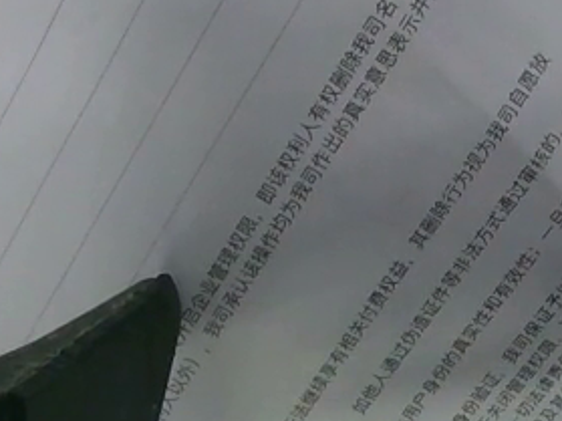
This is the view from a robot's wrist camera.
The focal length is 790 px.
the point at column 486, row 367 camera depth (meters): 0.159
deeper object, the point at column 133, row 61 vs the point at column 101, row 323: point at column 133, row 61
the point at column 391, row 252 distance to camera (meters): 0.153
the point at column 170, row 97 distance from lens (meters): 0.147
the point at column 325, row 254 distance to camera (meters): 0.154
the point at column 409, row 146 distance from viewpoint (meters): 0.146
